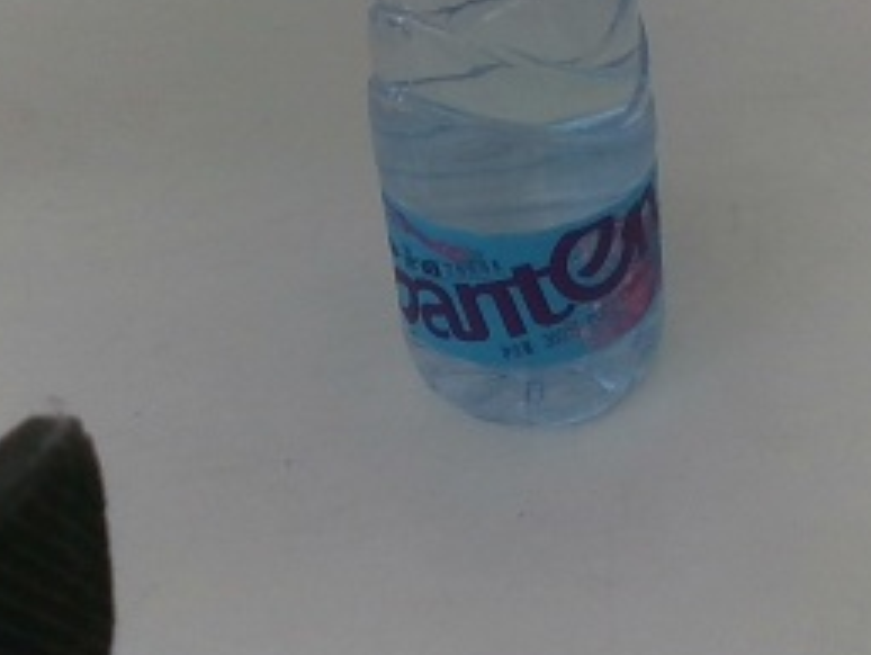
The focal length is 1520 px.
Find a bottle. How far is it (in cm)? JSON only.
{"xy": [508, 38], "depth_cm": 31.6}
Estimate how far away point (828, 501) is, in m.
0.340
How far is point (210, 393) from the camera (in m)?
0.387
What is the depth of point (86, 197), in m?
0.472
